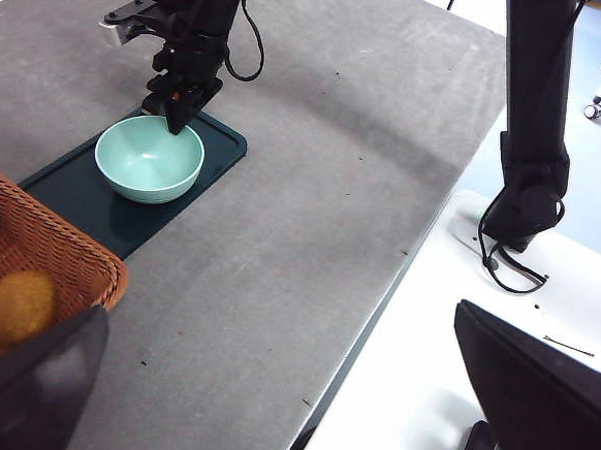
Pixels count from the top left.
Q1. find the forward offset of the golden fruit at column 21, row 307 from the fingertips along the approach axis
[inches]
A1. 9.8 inches

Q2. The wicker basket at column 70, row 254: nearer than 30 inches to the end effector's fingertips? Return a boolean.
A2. true

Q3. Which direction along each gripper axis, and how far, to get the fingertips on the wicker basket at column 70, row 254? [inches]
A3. left 8.3 inches / down 5.4 inches / forward 12.2 inches

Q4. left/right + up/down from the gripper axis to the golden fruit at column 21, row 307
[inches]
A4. left 9.1 inches / down 6.2 inches

